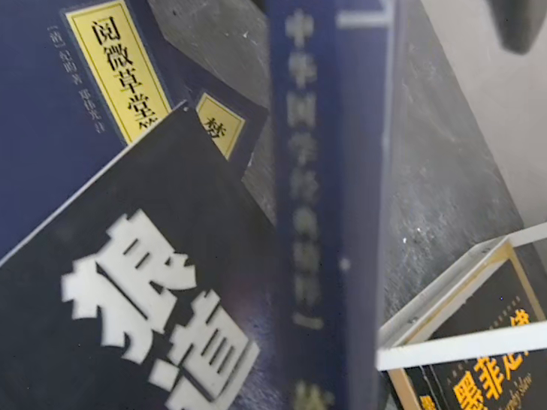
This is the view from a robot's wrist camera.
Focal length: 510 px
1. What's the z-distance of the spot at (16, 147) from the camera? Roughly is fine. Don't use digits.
twenty-three centimetres
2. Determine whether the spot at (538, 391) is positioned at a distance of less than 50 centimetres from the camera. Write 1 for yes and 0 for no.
1
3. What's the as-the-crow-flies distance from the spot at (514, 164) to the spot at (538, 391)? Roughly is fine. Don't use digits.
twenty-seven centimetres
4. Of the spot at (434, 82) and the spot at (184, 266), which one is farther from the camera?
the spot at (434, 82)
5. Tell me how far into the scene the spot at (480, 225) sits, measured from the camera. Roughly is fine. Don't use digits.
forty-eight centimetres
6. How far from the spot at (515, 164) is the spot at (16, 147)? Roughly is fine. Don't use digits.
fifty centimetres
